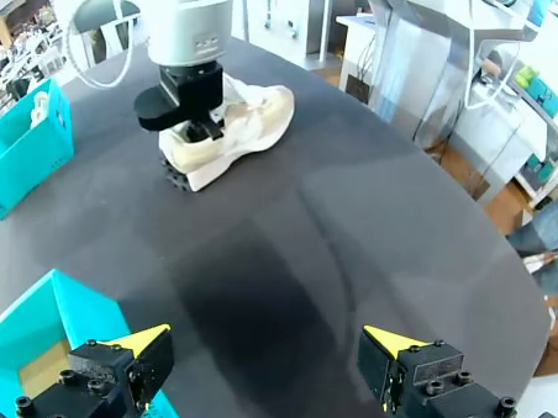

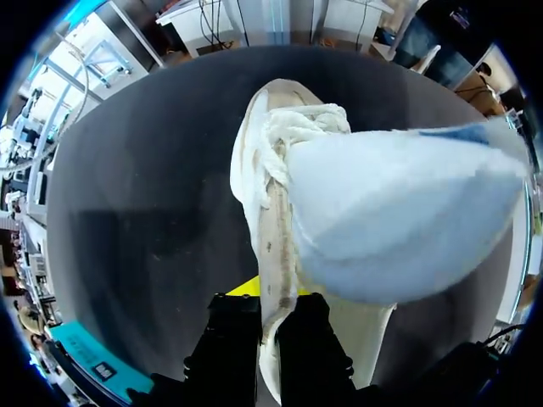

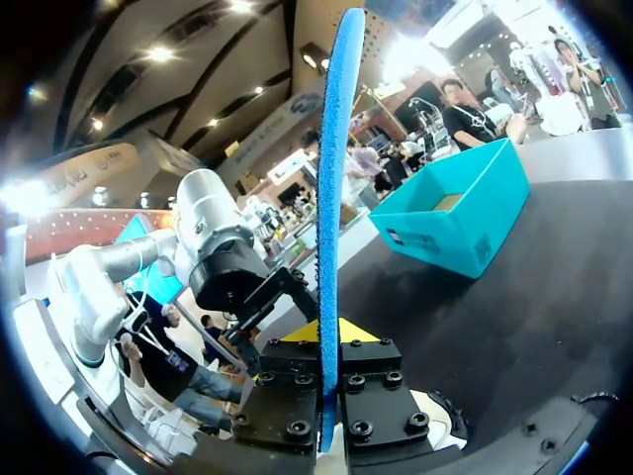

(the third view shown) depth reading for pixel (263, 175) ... 639.5 centimetres
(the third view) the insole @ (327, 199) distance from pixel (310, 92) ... 728.8 centimetres
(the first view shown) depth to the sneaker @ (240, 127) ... 41.0 centimetres
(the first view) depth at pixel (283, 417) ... 24.8 centimetres
